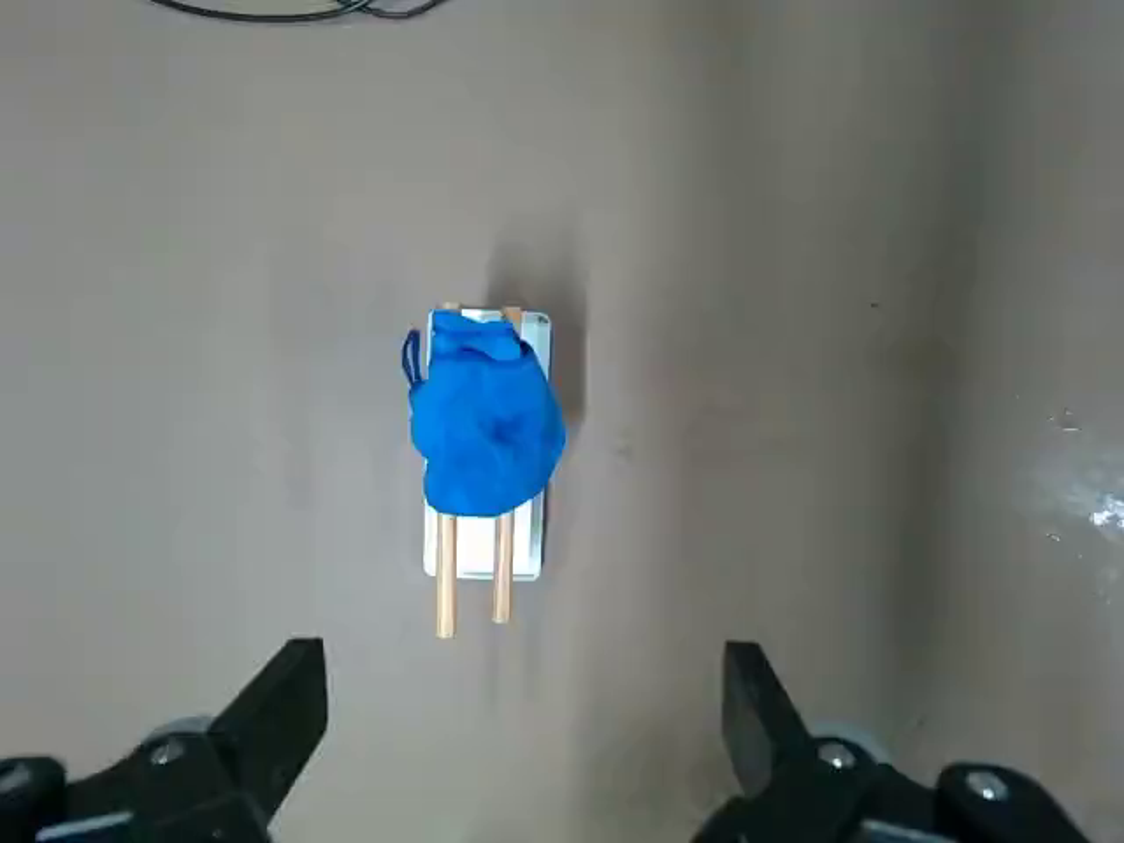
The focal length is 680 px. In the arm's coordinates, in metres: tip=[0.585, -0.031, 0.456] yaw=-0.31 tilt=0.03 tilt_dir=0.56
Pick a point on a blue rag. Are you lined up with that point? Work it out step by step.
Blue rag: at (485, 425)
Spot straight below the gripper: (551, 454)
Offset right in the picture ~ -0.043 m
Offset up in the picture ~ 0.024 m
Picture right, in the arm's axes = (cos(yaw), sin(yaw)) = (cos(-0.31), sin(-0.31)) = (0.952, -0.305)
Picture up, in the arm's axes = (-sin(yaw), cos(yaw)) = (0.305, 0.952)
Move = offset right * picture right + offset up * picture up = -0.043 * (0.952, -0.305) + 0.024 * (0.305, 0.952) = (-0.034, 0.036) m
Goal = tip + move = (0.585, -0.031) + (-0.034, 0.036) = (0.551, 0.005) m
Distance to move = sqrt((-0.034)**2 + 0.036**2) = 0.050 m
Lined up (within 0.02 m)? 0.050 >= 0.02, so no
